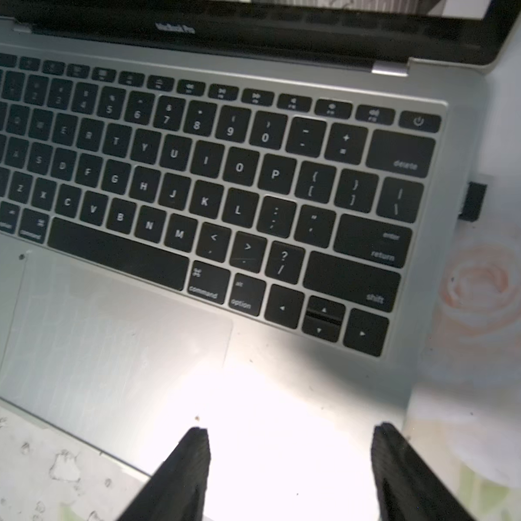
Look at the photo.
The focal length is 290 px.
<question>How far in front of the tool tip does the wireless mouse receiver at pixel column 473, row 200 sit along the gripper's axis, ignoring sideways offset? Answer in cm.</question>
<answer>Approximately 6.2cm.</answer>
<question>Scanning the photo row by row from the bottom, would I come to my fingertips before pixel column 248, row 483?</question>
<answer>No.</answer>
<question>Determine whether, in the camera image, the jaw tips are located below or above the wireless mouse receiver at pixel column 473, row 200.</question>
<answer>The jaw tips appear below the wireless mouse receiver at pixel column 473, row 200 in the camera image.</answer>
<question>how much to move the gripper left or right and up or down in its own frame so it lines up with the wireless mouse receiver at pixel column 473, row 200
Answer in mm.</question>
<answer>The gripper should go 80mm right and 57mm up.</answer>
